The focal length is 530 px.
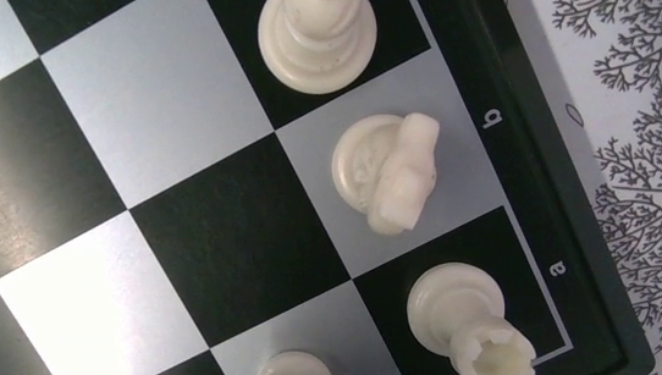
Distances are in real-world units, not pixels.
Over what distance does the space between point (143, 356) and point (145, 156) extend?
0.040 meters

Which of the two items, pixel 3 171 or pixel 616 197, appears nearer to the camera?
pixel 3 171

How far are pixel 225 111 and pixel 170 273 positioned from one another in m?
0.033

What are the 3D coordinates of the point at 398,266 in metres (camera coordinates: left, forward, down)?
(-0.013, 0.101, 0.015)

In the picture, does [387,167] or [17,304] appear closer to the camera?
[387,167]

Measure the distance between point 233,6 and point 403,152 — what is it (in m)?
0.045

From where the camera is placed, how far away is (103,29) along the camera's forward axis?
9.4 cm

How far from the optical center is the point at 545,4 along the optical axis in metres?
0.113

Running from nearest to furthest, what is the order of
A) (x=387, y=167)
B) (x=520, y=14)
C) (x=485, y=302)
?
(x=387, y=167) → (x=485, y=302) → (x=520, y=14)

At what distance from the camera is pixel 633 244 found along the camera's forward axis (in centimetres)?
11.9

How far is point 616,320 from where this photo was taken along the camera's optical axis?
4.07 inches

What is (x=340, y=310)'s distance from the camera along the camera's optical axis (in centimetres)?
10.1

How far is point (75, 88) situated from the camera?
0.311 ft

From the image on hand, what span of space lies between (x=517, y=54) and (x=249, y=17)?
48mm

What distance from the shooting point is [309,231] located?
9.9 centimetres

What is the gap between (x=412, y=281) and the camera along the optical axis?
0.331 feet

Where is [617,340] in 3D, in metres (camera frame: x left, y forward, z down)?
(-0.056, 0.104, 0.030)

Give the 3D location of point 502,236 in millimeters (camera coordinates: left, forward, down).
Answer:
(-32, 101, 9)

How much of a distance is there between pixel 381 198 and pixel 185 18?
52 mm

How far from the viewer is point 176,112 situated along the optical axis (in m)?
0.096

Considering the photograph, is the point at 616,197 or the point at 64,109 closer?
the point at 64,109

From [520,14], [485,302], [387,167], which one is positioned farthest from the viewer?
[520,14]
